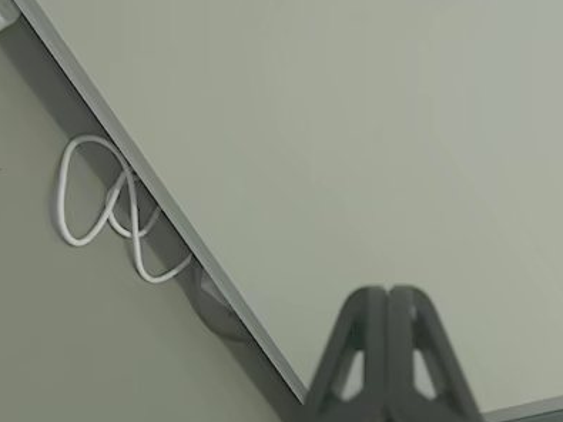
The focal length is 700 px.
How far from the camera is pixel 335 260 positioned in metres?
0.827

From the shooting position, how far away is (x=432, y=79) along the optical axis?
684mm

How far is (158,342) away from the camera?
2.819ft

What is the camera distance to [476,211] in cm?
74.5

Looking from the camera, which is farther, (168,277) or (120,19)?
(168,277)

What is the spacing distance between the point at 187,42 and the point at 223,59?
0.038 metres

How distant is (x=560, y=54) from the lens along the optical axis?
63.7 centimetres

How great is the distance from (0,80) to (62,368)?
30.7 cm

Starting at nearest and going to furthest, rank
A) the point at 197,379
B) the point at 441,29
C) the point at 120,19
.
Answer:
the point at 441,29, the point at 120,19, the point at 197,379

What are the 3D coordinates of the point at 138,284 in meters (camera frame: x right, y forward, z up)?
(-0.165, 0.864, -0.088)

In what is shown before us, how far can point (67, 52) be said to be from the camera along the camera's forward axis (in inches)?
30.33

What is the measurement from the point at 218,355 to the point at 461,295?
34.1cm

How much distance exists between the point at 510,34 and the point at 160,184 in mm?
420

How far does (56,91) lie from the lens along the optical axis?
2.802 feet

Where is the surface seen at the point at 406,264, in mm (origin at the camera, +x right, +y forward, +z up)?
(147, 804, -62)

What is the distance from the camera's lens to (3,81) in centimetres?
79.2

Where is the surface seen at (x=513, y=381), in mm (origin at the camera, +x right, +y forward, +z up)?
(301, 862, -222)

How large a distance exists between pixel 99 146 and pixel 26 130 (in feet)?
0.339

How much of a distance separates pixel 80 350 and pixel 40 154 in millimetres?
214

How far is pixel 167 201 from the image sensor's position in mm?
840

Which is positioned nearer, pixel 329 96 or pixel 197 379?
pixel 329 96

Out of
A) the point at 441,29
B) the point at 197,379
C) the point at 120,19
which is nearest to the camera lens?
the point at 441,29

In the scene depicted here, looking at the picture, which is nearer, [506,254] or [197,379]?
[506,254]
